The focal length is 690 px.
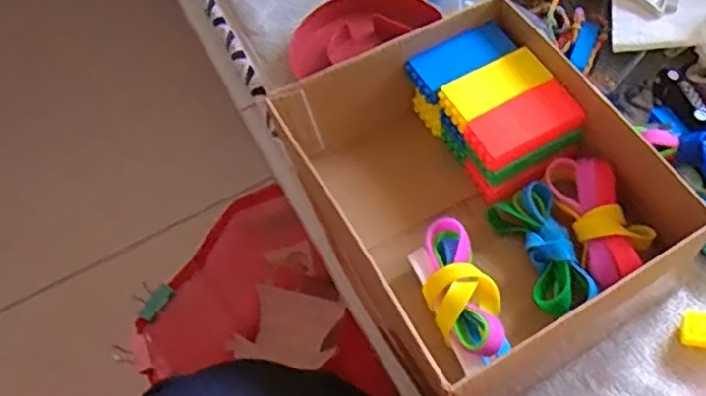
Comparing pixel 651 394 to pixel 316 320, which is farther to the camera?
pixel 316 320

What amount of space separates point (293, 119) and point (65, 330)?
0.772 meters

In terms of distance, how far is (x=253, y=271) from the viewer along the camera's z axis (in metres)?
0.768

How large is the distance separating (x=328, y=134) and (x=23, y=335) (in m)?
0.768

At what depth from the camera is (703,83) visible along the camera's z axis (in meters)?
0.450

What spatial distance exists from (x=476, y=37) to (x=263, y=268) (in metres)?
0.419

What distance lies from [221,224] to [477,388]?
1.330ft

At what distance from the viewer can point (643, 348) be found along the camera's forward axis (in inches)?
14.89

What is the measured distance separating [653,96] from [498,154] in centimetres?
16.2

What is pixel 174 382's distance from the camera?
0.412 meters

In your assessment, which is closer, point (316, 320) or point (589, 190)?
point (589, 190)

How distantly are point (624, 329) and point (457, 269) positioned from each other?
0.109 m

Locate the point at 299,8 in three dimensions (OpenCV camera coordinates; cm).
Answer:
(-4.0, -15.6, 58.3)

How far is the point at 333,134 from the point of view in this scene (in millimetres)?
464

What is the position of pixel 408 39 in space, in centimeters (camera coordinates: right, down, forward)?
(3.8, -10.2, 44.4)

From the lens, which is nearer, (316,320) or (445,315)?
(445,315)

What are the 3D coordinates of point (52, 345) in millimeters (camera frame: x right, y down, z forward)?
(-416, 211, 1085)

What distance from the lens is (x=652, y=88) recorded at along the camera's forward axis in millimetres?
478

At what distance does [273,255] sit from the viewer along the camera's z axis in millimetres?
768

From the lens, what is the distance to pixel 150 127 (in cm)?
118.0

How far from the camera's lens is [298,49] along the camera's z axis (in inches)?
21.56
